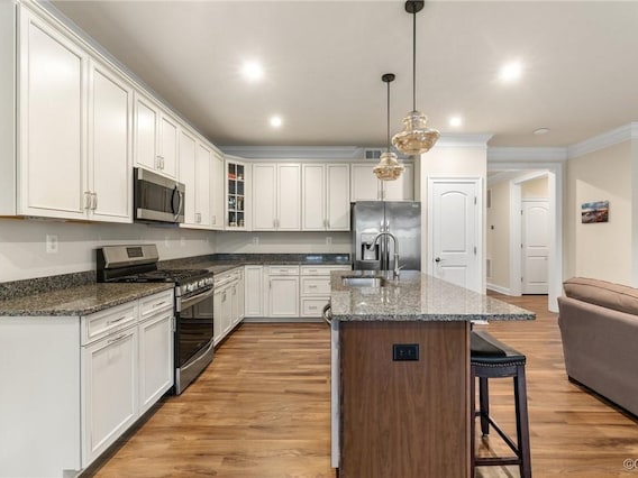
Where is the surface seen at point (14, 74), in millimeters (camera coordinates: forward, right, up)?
(1660, -1473, 798)

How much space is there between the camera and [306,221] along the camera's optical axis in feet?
16.3

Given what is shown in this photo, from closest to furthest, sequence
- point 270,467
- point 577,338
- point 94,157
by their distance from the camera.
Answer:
point 270,467, point 94,157, point 577,338

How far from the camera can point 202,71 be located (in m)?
2.87

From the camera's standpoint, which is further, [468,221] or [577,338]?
[468,221]

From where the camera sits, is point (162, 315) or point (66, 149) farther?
point (162, 315)

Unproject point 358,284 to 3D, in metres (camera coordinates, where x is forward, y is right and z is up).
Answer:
(2.60, 0.32, -0.36)

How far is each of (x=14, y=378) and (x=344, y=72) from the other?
2.96 m

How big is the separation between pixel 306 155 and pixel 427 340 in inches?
165

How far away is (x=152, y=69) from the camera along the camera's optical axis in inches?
114

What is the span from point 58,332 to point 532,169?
6186 mm

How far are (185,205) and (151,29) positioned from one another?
1627mm

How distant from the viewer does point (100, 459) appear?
6.34ft

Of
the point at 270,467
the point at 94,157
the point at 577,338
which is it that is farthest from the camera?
the point at 577,338

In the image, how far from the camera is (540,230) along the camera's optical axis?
692 centimetres

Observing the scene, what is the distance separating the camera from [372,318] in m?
1.38

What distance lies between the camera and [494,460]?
5.09ft

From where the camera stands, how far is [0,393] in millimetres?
1649

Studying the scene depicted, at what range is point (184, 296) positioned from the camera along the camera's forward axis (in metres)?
2.69

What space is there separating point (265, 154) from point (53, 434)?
429cm

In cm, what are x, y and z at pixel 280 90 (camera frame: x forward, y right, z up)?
(319, -37, 144)

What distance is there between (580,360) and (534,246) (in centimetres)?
512

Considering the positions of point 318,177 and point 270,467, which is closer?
point 270,467
